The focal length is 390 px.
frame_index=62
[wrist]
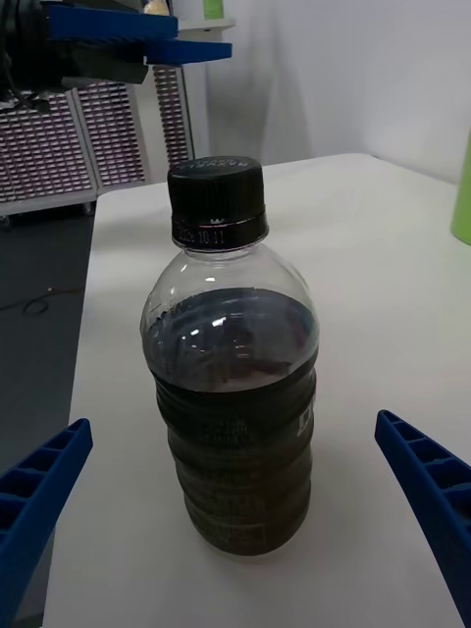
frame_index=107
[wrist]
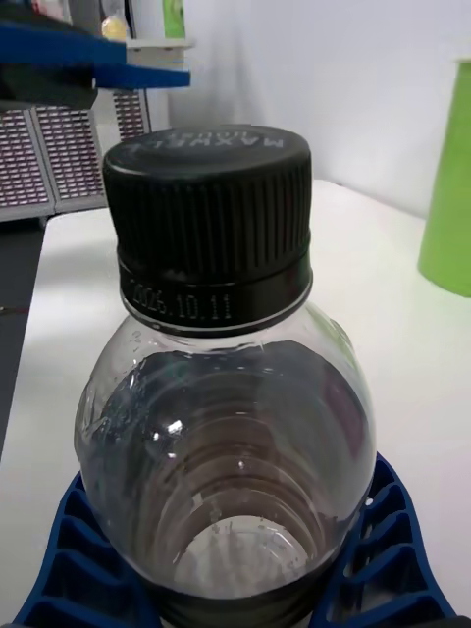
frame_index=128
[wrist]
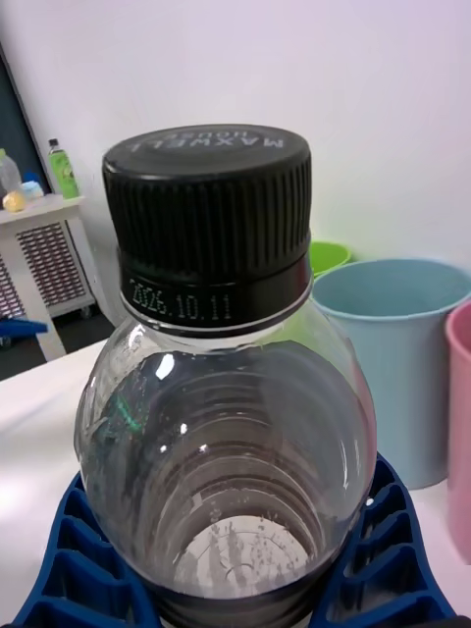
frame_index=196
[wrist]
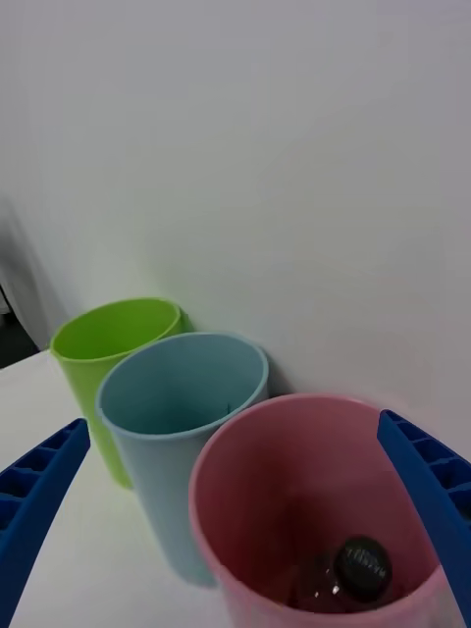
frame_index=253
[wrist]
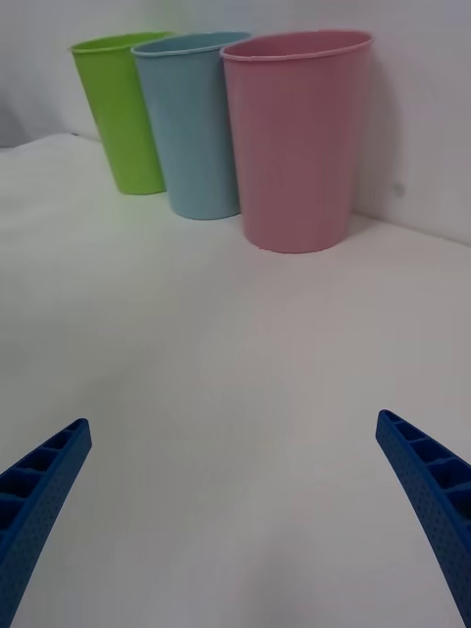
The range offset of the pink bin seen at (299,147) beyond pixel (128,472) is 112 millimeters.
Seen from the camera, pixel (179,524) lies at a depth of 269 millimeters.
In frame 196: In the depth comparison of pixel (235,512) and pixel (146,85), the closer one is pixel (235,512).
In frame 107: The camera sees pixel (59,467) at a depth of 257 millimeters.
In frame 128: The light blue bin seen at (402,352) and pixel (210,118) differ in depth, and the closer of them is the light blue bin seen at (402,352).
